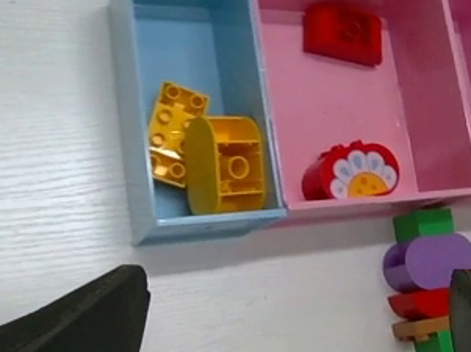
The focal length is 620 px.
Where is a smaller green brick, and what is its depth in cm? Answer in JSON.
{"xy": [420, 222], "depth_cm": 44.2}
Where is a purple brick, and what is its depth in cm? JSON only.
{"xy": [424, 262], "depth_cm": 43.7}
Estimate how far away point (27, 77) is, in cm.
37.6
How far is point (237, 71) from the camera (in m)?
0.396
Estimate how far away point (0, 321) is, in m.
0.343
